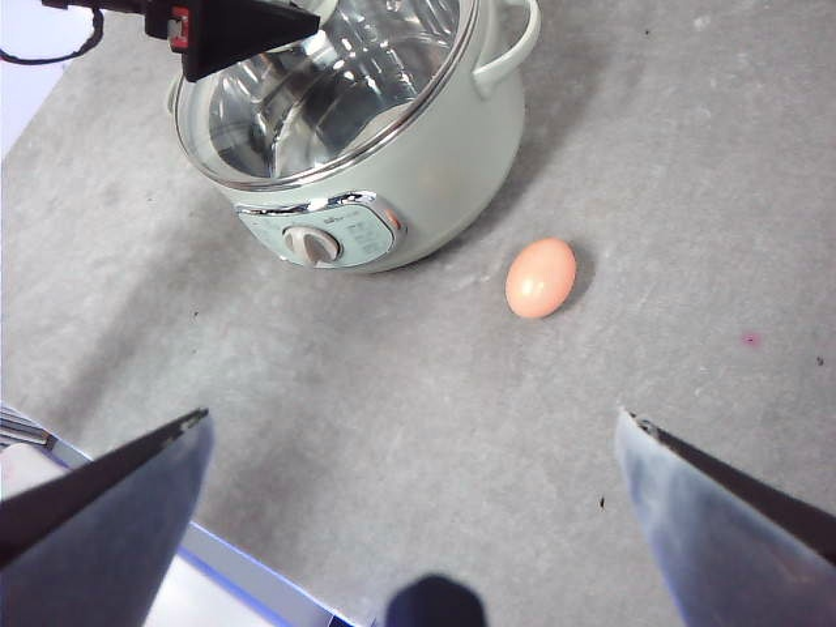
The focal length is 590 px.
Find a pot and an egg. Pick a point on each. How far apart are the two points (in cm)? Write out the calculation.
Pot: pixel (427, 127), depth ≈ 36.0 cm
Egg: pixel (541, 273), depth ≈ 39.0 cm
Offset across the image ≈ 11.6 cm
Depth offset = 39.0 − 36.0 = 3.0 cm
Straight-line distance = √(offset across the image² + depth offset²) = √(11.6² + 3.0²) = 12.0 cm
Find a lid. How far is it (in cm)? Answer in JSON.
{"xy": [306, 107], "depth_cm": 49.6}
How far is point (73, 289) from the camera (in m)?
0.62
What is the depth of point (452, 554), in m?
0.37
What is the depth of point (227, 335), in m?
0.52
